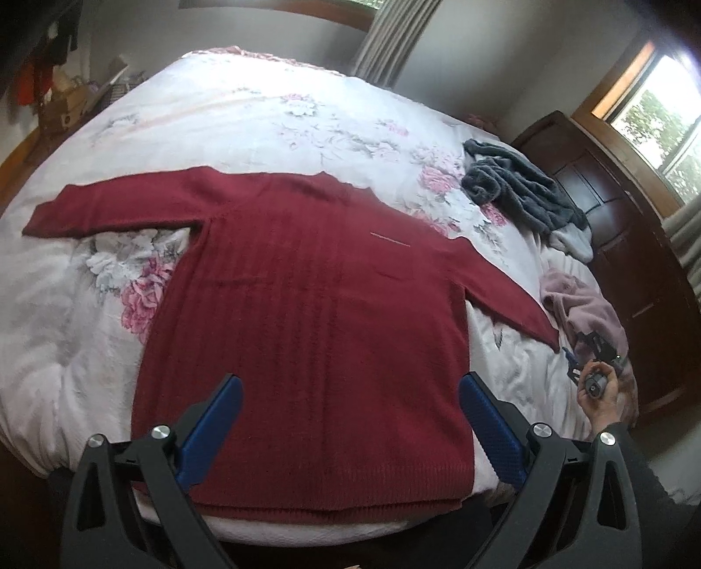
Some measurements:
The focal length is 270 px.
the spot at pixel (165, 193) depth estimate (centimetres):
35.5
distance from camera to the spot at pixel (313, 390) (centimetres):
31.0
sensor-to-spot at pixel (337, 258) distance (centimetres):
42.8
